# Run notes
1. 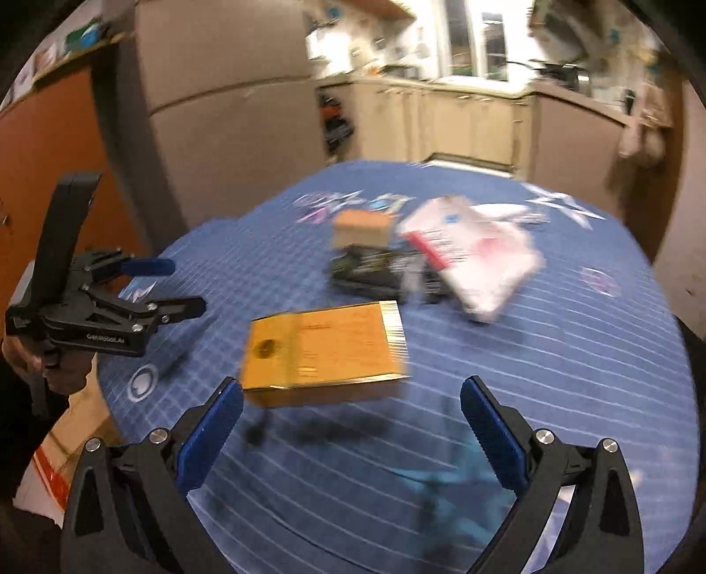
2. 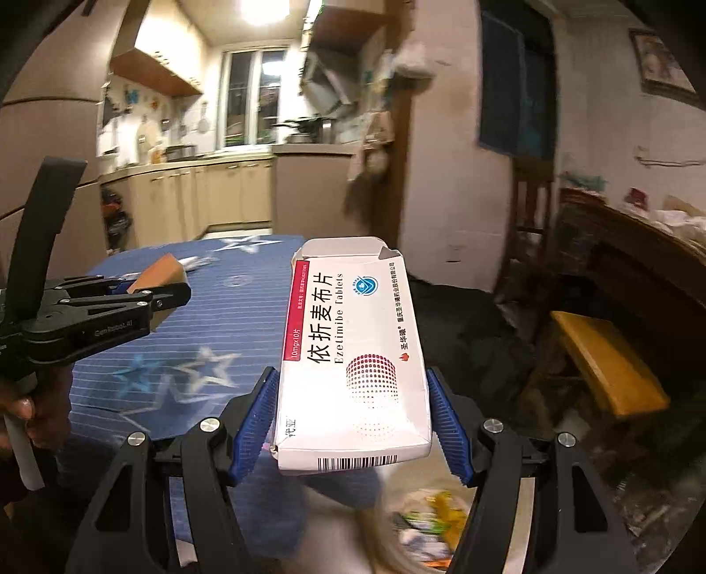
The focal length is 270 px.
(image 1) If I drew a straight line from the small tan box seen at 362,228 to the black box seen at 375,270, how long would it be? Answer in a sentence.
The small tan box seen at 362,228 and the black box seen at 375,270 sit about 0.046 m from each other.

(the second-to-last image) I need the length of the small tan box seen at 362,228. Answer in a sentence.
The longest measurement of the small tan box seen at 362,228 is around 0.054 m.

